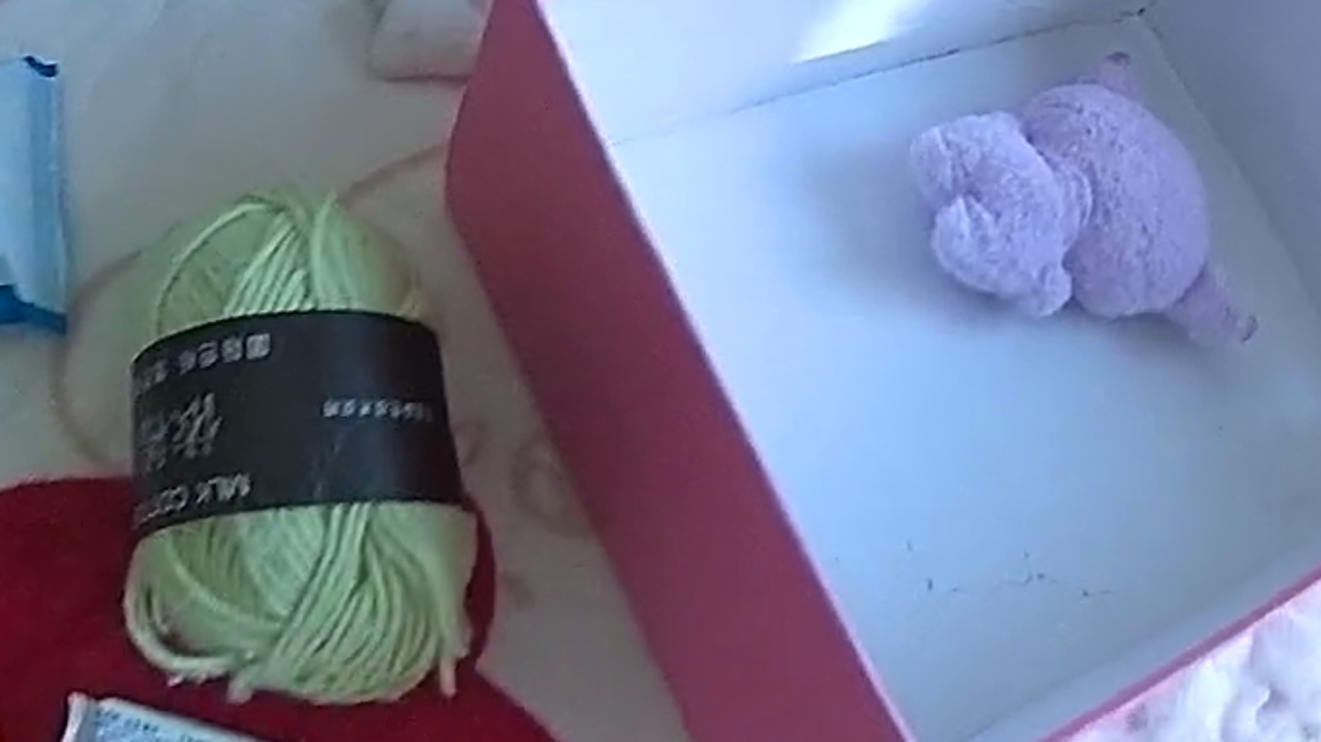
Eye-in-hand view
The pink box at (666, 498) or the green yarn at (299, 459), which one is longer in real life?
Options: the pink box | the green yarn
the pink box

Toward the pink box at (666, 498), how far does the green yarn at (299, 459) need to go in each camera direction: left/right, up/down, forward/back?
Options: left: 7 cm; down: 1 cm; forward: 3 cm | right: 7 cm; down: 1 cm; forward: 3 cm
right: 7 cm; down: 1 cm; forward: 3 cm

